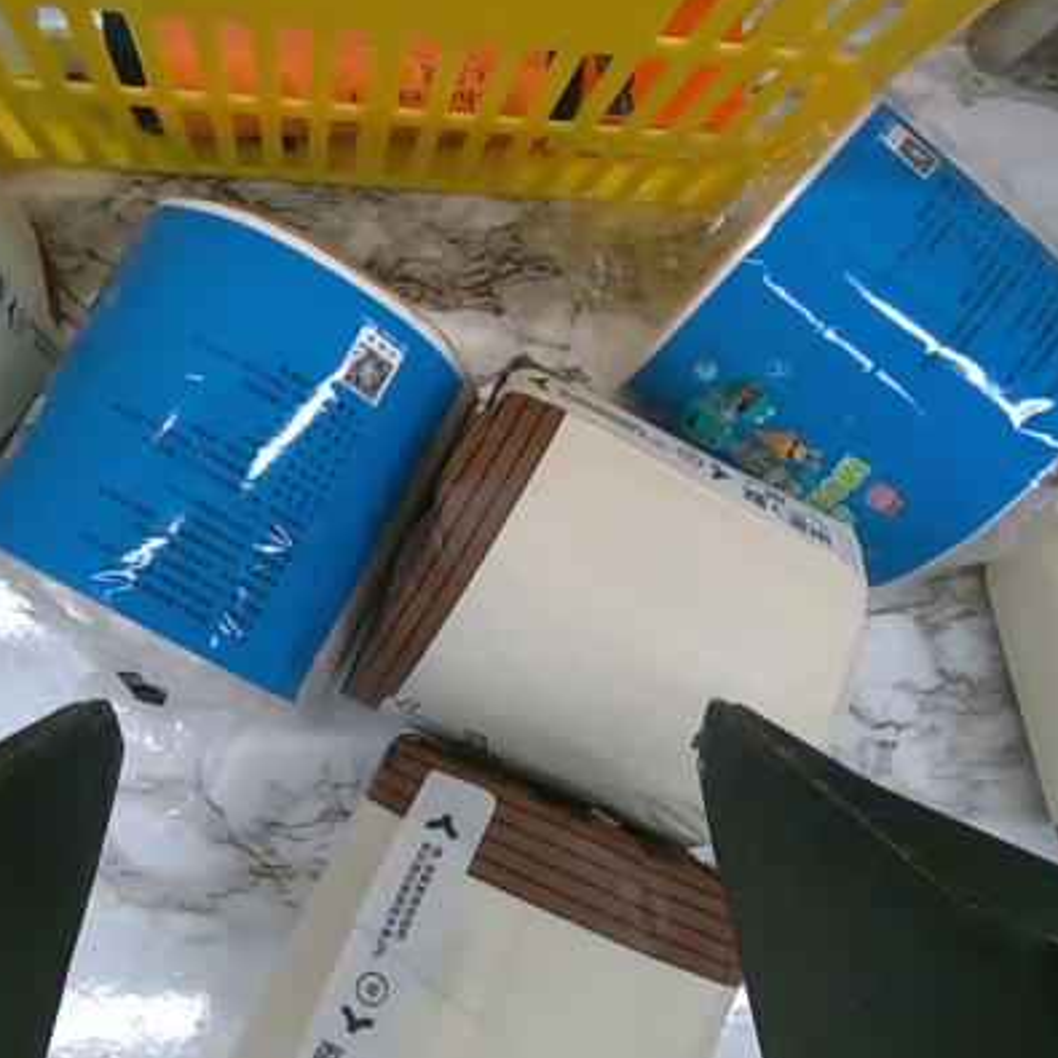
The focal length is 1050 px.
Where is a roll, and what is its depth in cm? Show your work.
Pixel: (598, 579)
Edge pixels: (424, 523), (837, 714)
Span in the image = sqrt((837 - 424)^2 + (714 - 523)^2) = 455 px
Real span: about 11.1 cm
Depth = focal length * real span / span in the image = 1050 * 11.1 / 455 = 25.6 cm
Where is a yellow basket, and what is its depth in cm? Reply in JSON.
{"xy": [290, 62], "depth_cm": 27.9}
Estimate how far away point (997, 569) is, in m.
0.344
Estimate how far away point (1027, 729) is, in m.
0.352
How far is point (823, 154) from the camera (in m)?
0.276
